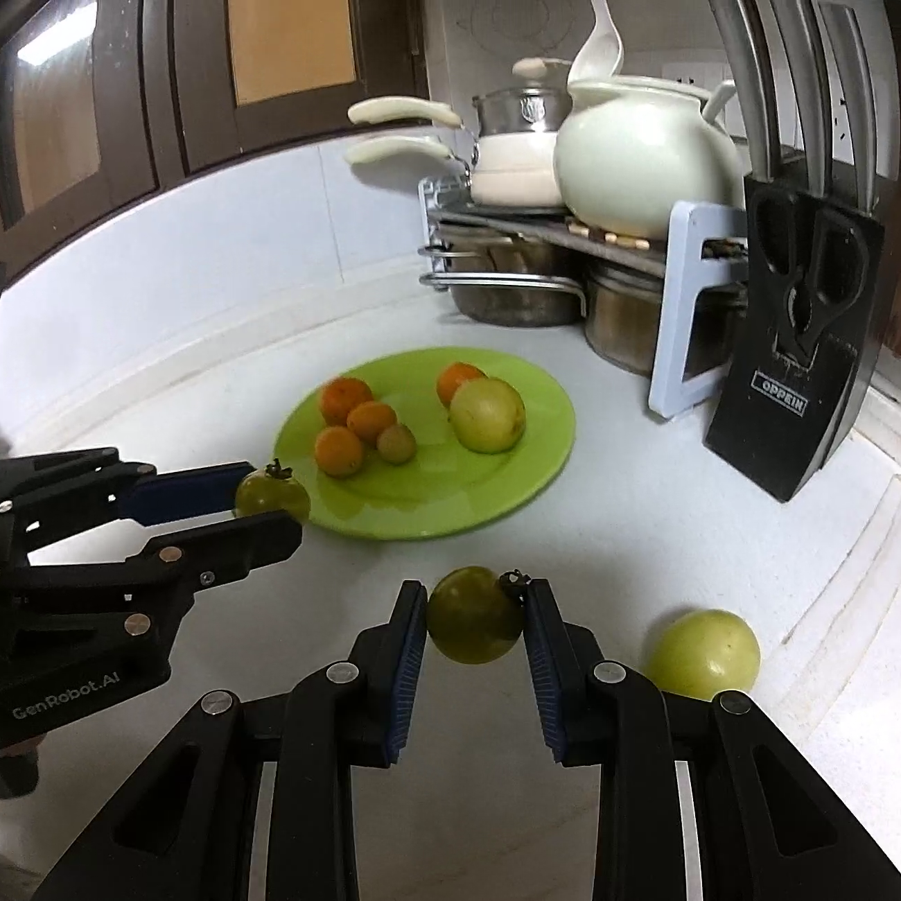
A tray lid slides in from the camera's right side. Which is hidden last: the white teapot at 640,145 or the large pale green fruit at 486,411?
The large pale green fruit
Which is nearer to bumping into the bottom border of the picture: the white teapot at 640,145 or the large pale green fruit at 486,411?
The large pale green fruit
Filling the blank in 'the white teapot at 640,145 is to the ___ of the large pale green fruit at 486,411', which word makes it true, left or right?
Right
